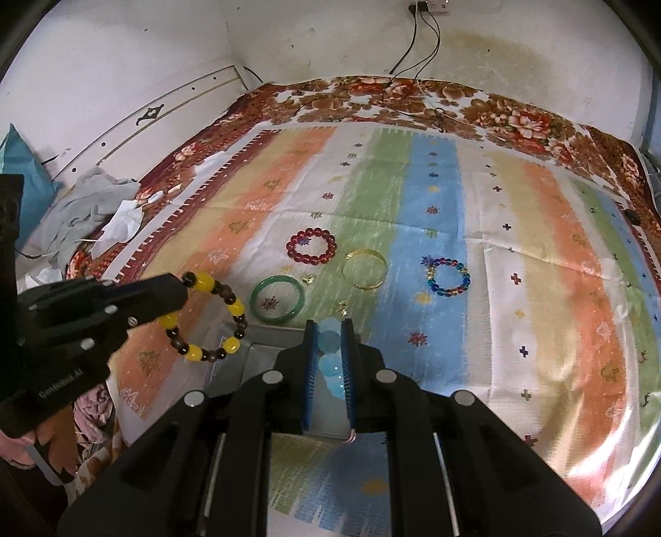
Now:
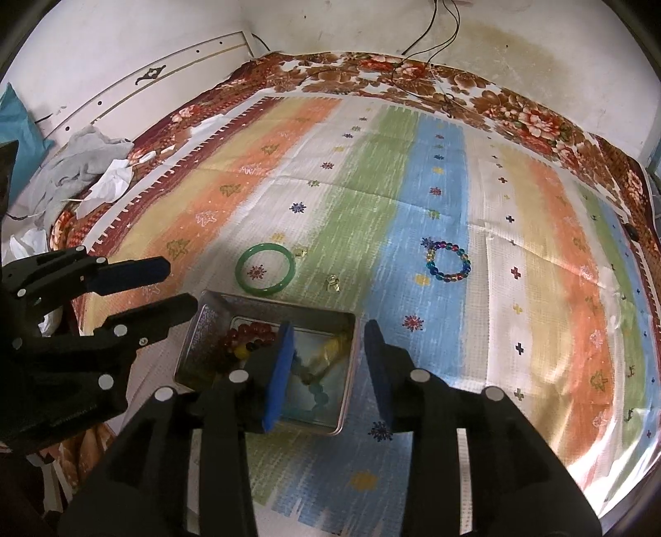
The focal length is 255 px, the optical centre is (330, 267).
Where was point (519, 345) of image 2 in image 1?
[523, 348]
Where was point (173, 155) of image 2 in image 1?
[180, 194]
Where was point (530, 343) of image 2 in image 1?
[535, 345]
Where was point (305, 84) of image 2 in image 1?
[300, 114]
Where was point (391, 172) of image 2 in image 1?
[388, 196]
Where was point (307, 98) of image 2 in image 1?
[303, 128]
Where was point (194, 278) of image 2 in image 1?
[212, 313]
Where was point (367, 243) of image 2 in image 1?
[371, 268]
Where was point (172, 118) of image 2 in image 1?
[176, 157]
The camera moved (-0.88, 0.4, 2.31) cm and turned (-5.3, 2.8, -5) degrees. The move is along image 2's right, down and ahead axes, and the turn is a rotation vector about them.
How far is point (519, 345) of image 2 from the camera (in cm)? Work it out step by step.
Match in image 1: (523, 348)
Lens distortion: too large to triangulate
Depth by eye ≈ 22.8 cm
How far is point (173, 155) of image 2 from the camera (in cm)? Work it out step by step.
Match in image 1: (180, 194)
Lens distortion: too large to triangulate
Depth by eye ≈ 48.9 cm
